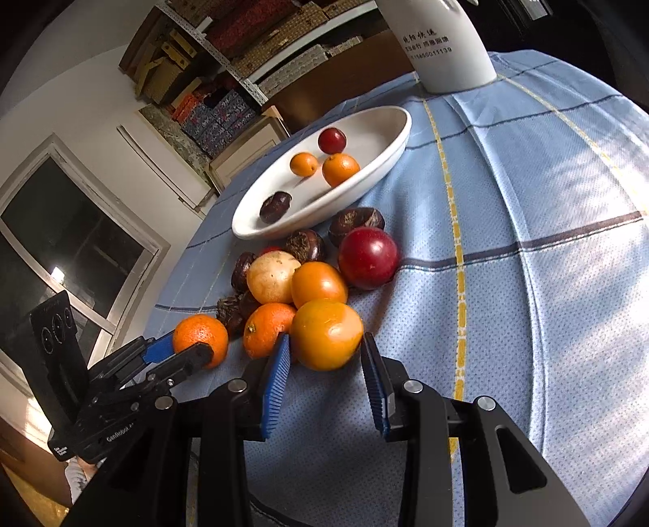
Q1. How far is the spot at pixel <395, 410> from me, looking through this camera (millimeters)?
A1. Around 71 mm

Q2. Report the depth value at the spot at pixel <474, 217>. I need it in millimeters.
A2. Around 144 mm

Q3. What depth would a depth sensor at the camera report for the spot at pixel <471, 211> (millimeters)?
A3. Around 148 mm

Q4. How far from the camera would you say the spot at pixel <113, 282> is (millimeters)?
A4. Around 1039 mm

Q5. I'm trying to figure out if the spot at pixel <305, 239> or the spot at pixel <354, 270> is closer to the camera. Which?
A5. The spot at pixel <354, 270>

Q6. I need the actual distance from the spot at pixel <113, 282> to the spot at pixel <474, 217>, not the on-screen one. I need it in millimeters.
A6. Around 1590 mm

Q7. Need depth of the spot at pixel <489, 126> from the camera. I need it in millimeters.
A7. Around 182 mm

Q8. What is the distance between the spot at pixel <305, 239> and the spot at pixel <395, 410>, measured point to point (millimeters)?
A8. Around 159 mm

